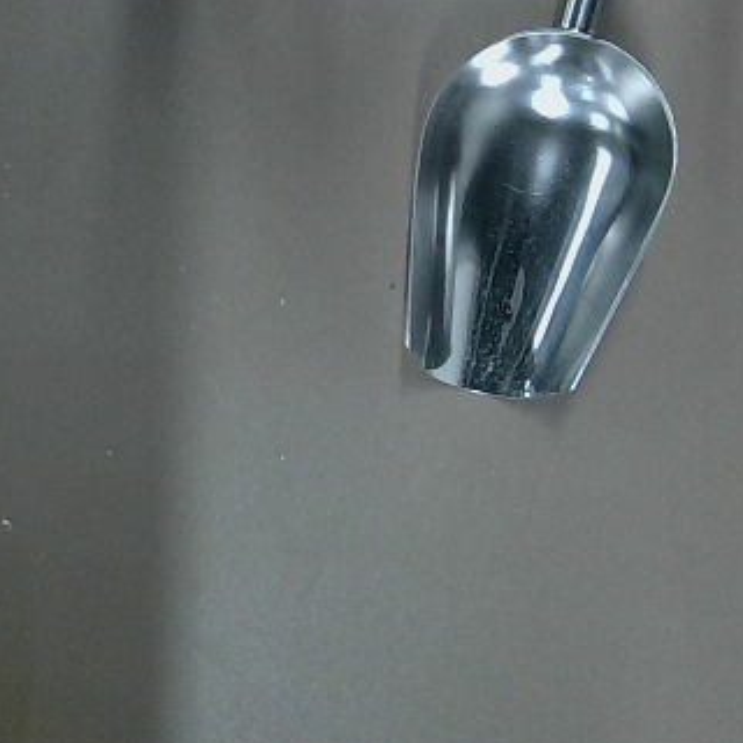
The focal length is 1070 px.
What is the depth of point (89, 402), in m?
0.440
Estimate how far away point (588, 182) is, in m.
0.422
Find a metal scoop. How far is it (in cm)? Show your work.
Pixel: (549, 135)
Edge pixels: (477, 54), (673, 139)
Apparent span = sqrt((673 - 477)^2 + (139 - 54)^2) = 214 px
Actual span: about 8.2 cm
Depth = focal length * actual span / apparent span = 1070 * 8.2 / 214 = 41.0 cm
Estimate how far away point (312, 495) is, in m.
0.441
